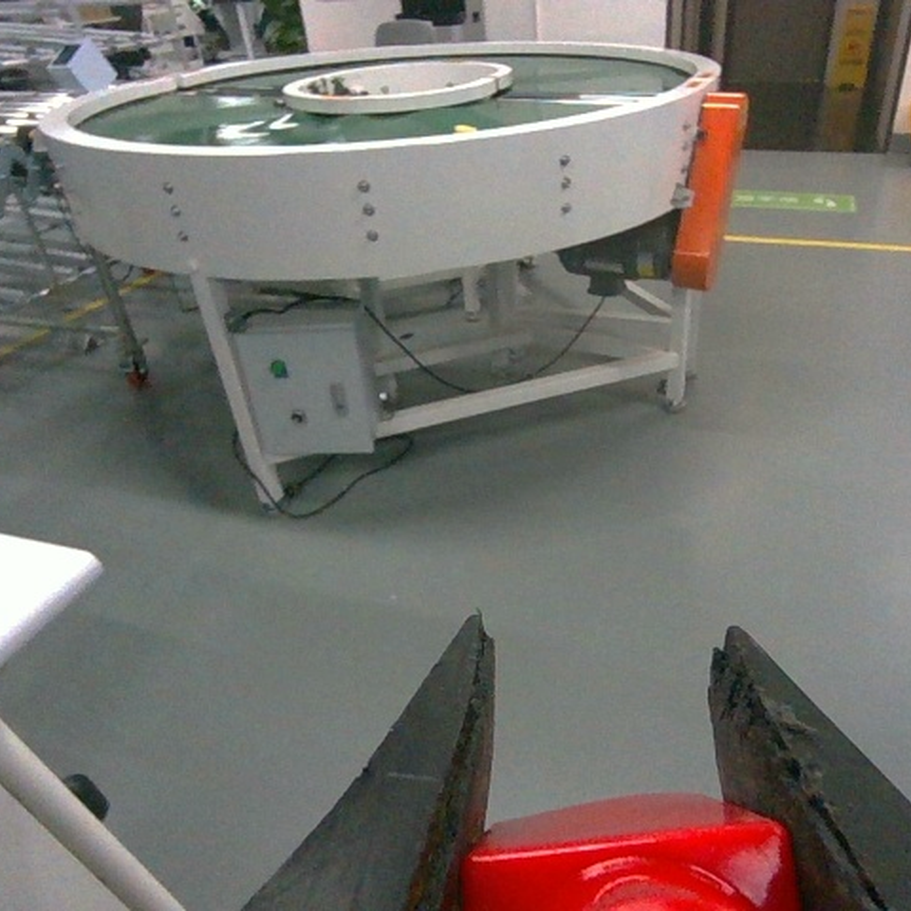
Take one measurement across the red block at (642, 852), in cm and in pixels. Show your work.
True span ≈ 3.3 cm
Opposite edges: (473, 852), (790, 852)
Apparent span = 790 - 473 = 317 px
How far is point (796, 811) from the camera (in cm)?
7.1
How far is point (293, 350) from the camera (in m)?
1.599
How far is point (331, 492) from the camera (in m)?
1.914
